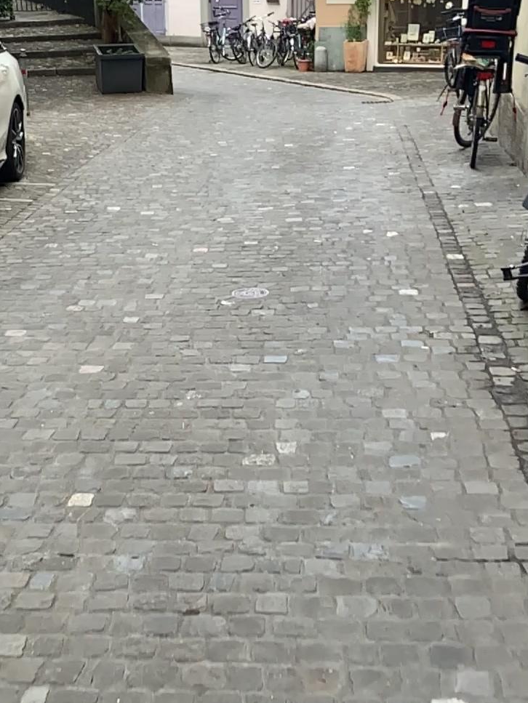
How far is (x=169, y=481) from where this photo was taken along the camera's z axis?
358cm

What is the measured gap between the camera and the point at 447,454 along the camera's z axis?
147 inches

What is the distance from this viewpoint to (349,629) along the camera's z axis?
2.78m

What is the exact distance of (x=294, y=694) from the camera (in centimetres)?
253

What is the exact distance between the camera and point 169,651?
8.81 ft

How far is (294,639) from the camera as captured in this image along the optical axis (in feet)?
8.97

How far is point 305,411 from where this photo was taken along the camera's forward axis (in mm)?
4098

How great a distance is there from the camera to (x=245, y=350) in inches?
185
